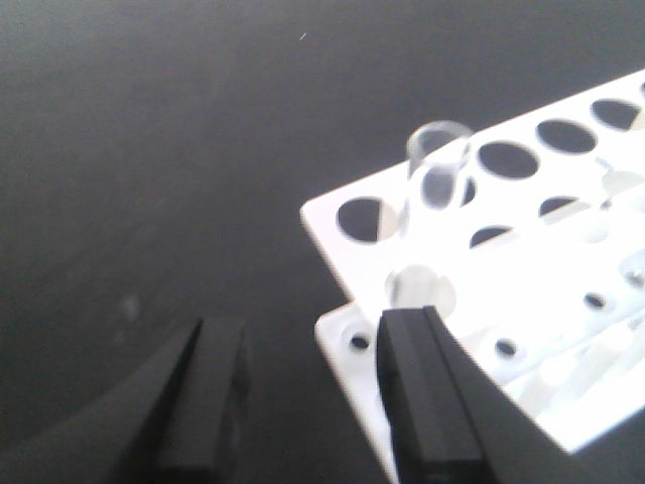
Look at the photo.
[request] Taking 6 cm as the threshold, is the point at x=426, y=137 beyond it from the camera? Answer yes or no.
[reply] Yes
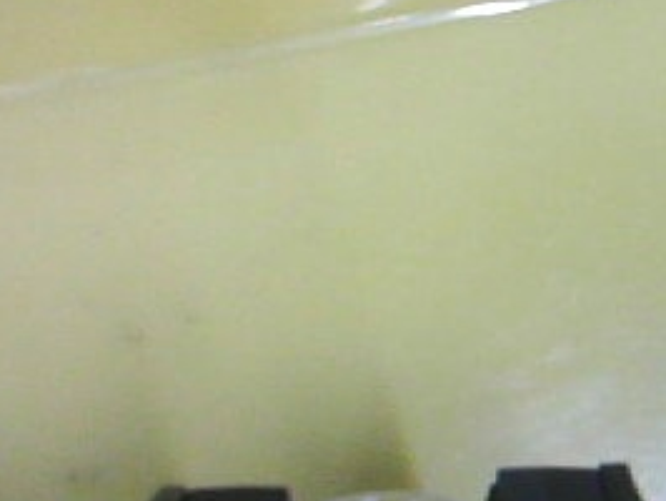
[request] Taking 10 cm as the threshold, is the point at x=537, y=444 beyond it from the camera? Answer yes or no.
[reply] Yes
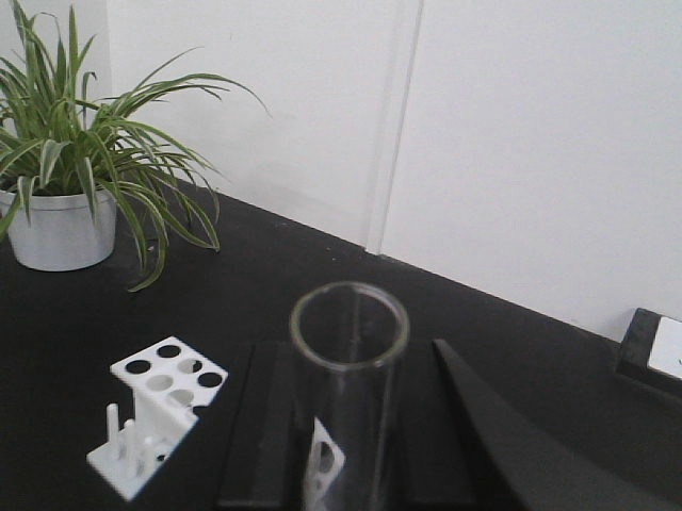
[request] Taking 40 cm as the threshold, is the point at x=38, y=466 beyond it from the camera? Answer yes or no.
[reply] Yes
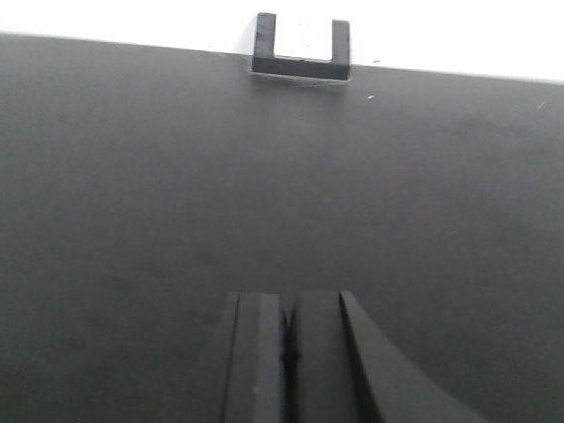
[request] Taking 17 cm as the threshold, is the point at x=189, y=379 beyond it from the camera? Answer yes or no.
[reply] No
